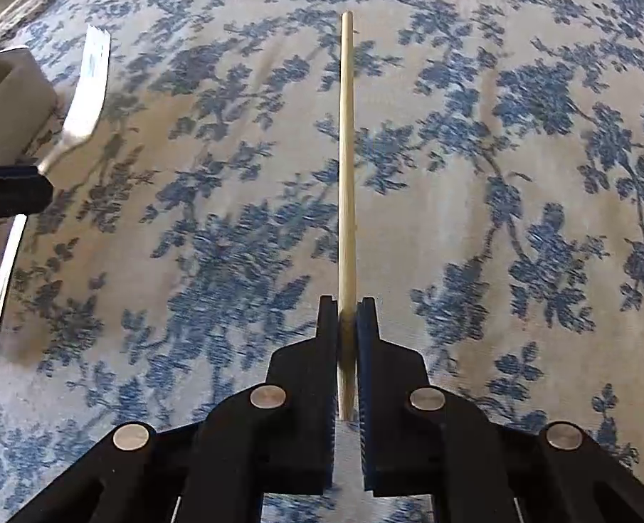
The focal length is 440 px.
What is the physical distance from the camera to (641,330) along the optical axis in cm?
14.2

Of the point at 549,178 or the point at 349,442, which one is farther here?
the point at 549,178

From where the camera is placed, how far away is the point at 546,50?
9.13 inches

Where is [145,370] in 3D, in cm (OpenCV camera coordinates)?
(-7.6, 4.8, 17.4)

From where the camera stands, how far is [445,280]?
0.17m

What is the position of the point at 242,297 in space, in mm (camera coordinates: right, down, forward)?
(-34, 16, 185)

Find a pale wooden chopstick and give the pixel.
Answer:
[346, 166]

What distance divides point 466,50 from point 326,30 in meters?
0.10

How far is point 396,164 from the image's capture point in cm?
20.5

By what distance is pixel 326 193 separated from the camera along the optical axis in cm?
20.4

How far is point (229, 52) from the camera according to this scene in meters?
0.28

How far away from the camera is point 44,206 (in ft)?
0.59

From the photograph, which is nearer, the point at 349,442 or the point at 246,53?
the point at 349,442

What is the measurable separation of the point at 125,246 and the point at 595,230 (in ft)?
0.74

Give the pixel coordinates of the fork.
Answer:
(86, 109)

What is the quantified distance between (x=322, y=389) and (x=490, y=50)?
241 mm

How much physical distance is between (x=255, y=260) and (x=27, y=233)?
0.16 m

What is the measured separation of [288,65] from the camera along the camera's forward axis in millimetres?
261
